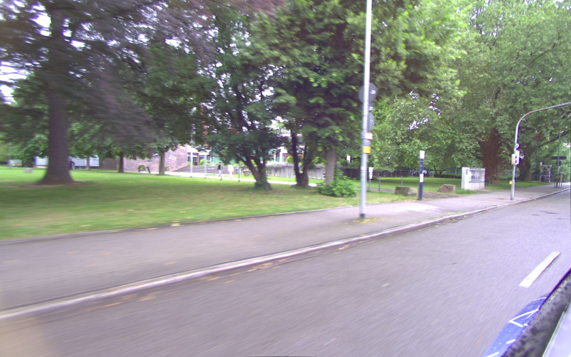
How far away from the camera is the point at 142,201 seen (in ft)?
34.5

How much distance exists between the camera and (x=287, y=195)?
45.2ft

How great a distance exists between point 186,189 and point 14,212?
26.1 feet

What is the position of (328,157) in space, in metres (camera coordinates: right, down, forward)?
(2.34, -0.86, 14.66)

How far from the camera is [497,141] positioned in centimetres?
3034

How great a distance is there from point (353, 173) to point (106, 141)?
29343 mm

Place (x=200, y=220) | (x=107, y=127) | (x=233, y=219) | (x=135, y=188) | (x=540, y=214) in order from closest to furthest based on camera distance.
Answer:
(x=200, y=220), (x=233, y=219), (x=107, y=127), (x=540, y=214), (x=135, y=188)

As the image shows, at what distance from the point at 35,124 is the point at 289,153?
1410 centimetres

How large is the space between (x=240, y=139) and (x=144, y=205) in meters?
5.84

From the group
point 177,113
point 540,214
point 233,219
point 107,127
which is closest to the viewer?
point 233,219

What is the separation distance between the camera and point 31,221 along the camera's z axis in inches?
252

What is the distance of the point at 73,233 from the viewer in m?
5.87

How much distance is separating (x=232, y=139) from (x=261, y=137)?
4.46ft

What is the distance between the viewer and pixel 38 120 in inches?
600

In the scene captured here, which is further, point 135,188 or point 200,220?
point 135,188

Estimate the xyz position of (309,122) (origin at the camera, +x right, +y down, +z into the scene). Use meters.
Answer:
(1.30, -2.41, 14.02)

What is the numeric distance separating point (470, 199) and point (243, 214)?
14934 millimetres

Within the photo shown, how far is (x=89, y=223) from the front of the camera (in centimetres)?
638

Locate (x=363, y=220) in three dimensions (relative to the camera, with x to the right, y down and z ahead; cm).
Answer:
(242, 131, 877)

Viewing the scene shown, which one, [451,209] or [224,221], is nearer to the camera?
[224,221]

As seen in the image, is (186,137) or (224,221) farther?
(186,137)

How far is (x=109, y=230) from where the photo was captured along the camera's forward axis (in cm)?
628

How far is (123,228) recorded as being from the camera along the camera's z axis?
644cm
